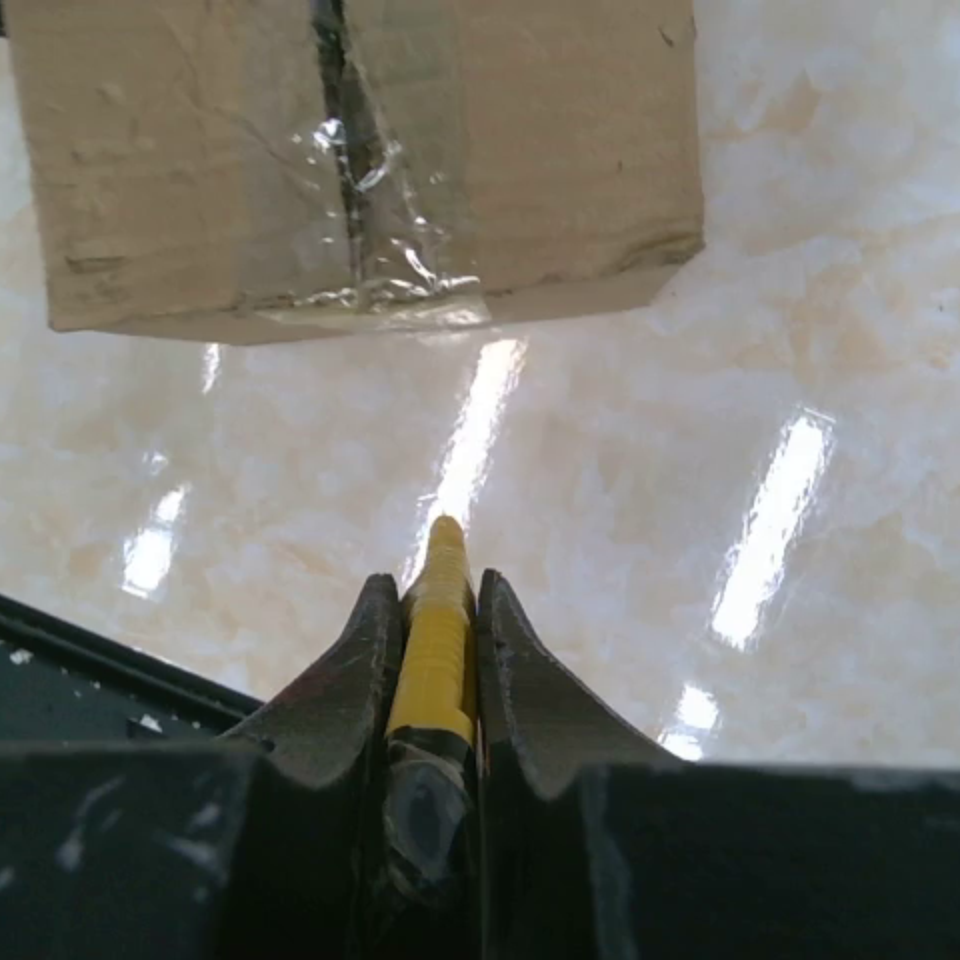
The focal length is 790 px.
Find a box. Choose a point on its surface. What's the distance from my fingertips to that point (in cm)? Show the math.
Where the fingertips would meet: at (450, 593), depth: about 14.9 cm
Box: at (263, 171), depth: about 19.4 cm
Ahead = object depth - fingertip depth = 19.4 - 14.9 = 4.5 cm
Right of the fingertips: about -4.8 cm
Down from the fingertips: about -9.9 cm
Total distance = sqrt(ahead^2 + right^2 + down^2) = sqrt(4.5^2 + (-4.8)^2 + (-9.9)^2) = 11.9 cm
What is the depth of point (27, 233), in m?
0.31
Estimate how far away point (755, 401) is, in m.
0.28
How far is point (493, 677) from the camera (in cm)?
9.5
